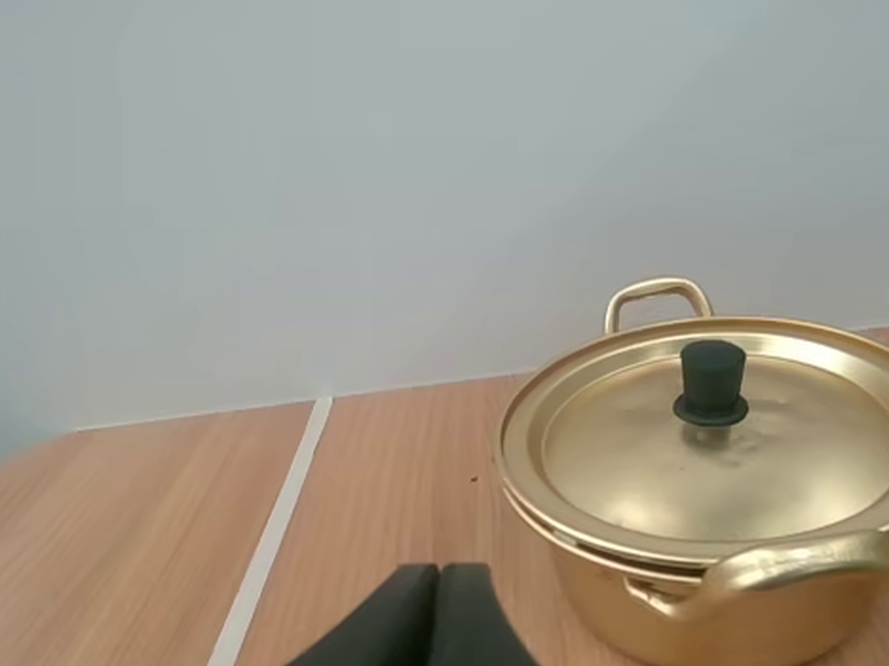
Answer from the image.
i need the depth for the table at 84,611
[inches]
13.5 in
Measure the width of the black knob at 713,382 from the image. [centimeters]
2.1 cm
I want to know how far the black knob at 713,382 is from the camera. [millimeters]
267 mm
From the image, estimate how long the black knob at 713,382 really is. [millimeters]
33 mm
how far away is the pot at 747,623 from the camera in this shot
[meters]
0.234 m
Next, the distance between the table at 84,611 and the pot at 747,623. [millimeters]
299 mm
